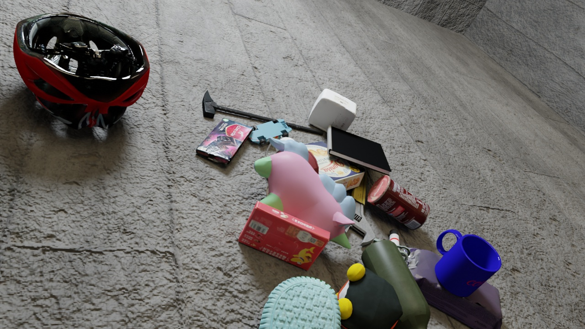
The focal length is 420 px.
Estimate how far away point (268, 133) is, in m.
0.970
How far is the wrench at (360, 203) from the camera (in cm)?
94.0
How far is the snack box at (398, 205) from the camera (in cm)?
92.9
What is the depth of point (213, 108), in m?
1.042
